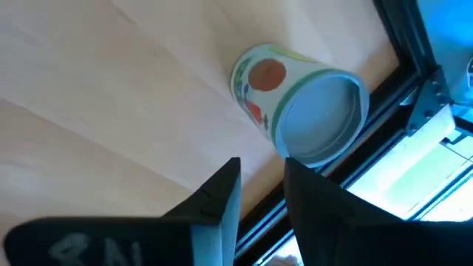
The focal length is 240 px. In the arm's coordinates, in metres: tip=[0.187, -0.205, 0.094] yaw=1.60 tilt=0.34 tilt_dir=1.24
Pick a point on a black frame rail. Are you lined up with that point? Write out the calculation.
Black frame rail: pixel (403, 66)
Spot straight below the gripper: (209, 96)
Error right in the image ≈ 0.211 m
Error up in the image ≈ 0.013 m
Image right, in the arm's axes = (cos(yaw), sin(yaw)) = (cos(1.60), sin(1.60)) = (-0.029, 1.000)
Image up, in the arm's axes = (-sin(yaw), cos(yaw)) = (-1.000, -0.029)
Move = error right × image right + error up × image up = 0.211 × (-0.029, 1.000) + 0.013 × (-1.000, -0.029) = (-0.019, 0.211) m
New position = tip + move = (0.187, -0.205) + (-0.019, 0.211) = (0.168, 0.006) m
Distance to move = √((-0.019)² + 0.211²) = 0.212 m
Lined up (within 0.02 m)? 0.212 ≥ 0.02, so no
